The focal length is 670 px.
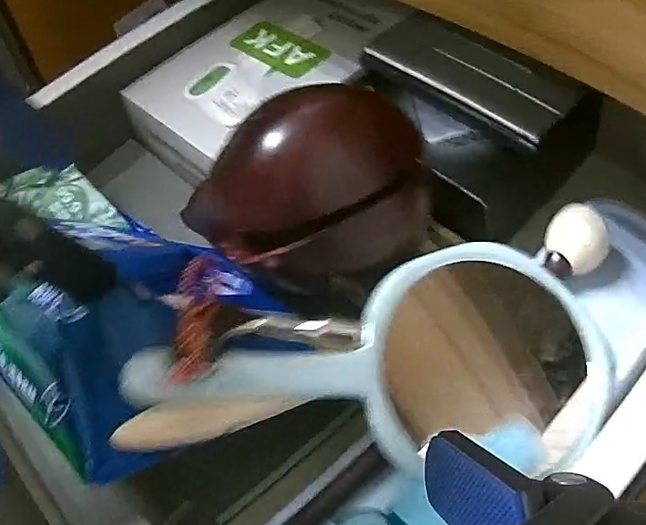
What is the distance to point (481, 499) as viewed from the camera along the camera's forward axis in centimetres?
10.3

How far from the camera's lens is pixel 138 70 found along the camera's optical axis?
34.6 centimetres

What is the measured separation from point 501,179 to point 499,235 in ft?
0.079

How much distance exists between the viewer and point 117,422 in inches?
7.26

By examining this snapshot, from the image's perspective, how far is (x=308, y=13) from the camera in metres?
0.363

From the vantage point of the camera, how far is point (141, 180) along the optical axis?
0.347 m

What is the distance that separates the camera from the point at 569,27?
18.3cm

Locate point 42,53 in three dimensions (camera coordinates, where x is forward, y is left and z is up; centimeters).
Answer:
(80.8, 37.1, 28.8)

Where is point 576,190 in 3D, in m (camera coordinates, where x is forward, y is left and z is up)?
(0.305, -0.124, 0.035)

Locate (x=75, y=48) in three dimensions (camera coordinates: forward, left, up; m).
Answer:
(0.851, 0.339, 0.305)

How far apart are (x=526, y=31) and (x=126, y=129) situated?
23.8cm

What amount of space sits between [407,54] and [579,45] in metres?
0.135

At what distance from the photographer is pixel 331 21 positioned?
35.6cm

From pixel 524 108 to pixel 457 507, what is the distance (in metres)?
0.211

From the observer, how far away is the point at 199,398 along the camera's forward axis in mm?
185

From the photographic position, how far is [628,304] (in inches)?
9.58
